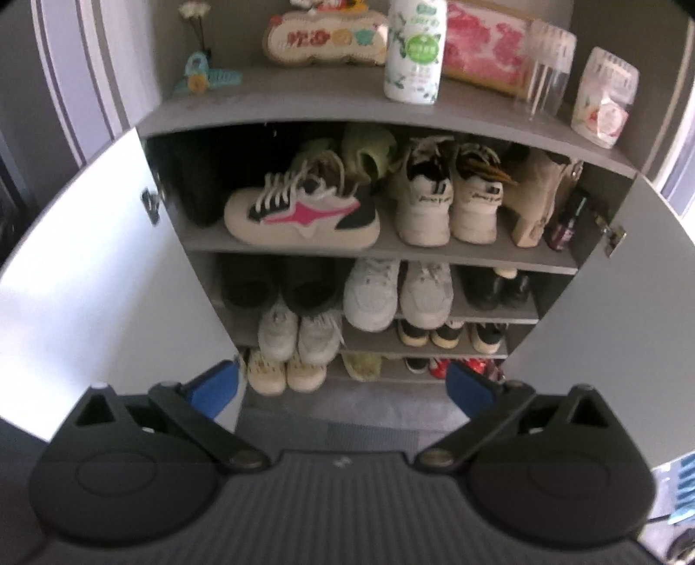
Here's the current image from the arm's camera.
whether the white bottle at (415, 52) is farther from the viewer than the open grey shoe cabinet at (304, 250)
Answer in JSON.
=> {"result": false}
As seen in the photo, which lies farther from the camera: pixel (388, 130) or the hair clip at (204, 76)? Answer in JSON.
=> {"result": "pixel (388, 130)"}
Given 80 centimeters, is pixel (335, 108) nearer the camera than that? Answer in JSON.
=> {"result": true}
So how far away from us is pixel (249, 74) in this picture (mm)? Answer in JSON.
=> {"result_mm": 422}
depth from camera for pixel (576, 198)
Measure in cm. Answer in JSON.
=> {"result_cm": 42}
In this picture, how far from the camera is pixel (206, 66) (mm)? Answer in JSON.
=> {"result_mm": 349}
